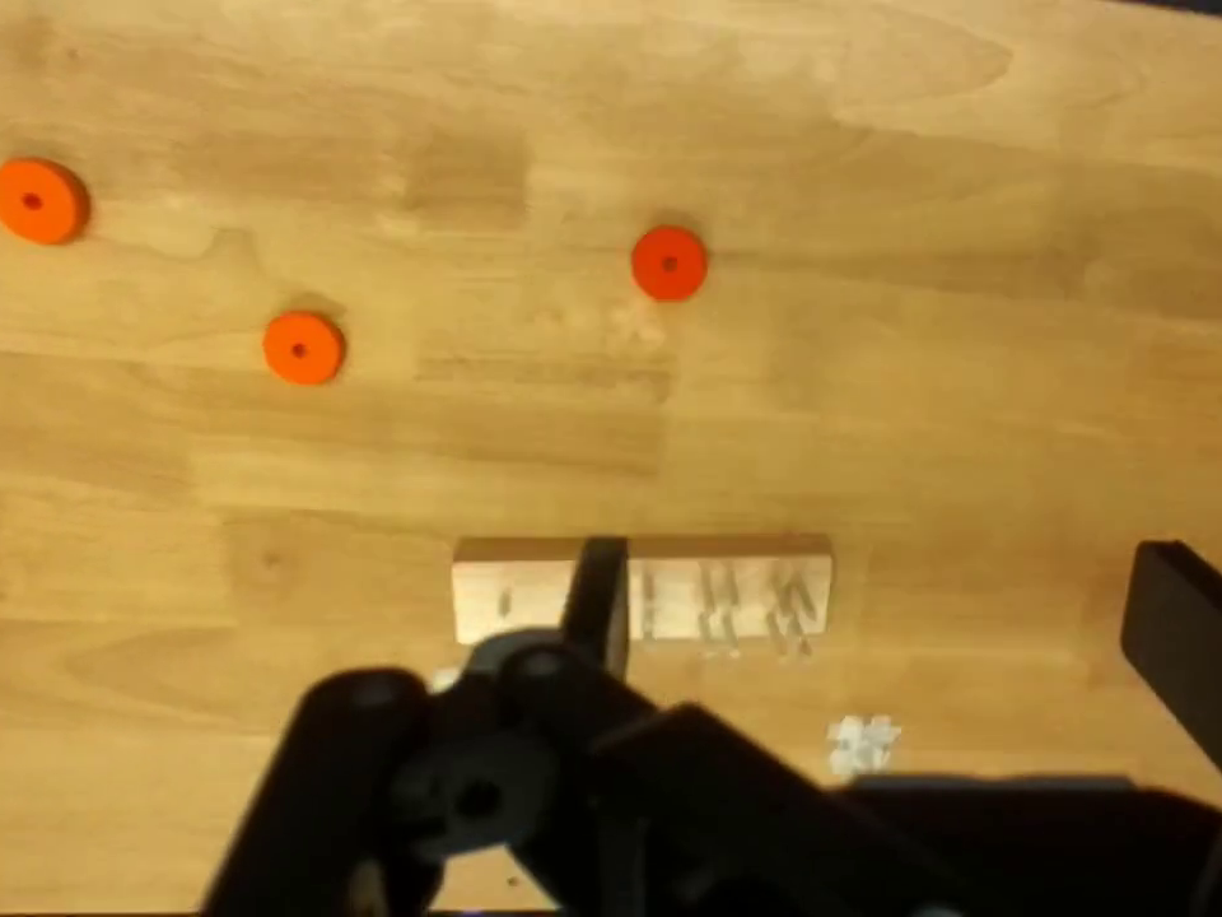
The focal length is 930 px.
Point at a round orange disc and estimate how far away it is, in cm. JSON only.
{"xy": [304, 345], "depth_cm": 45.6}
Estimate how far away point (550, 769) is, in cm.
10.7
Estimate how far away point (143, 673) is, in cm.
52.5
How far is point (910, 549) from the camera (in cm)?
55.8
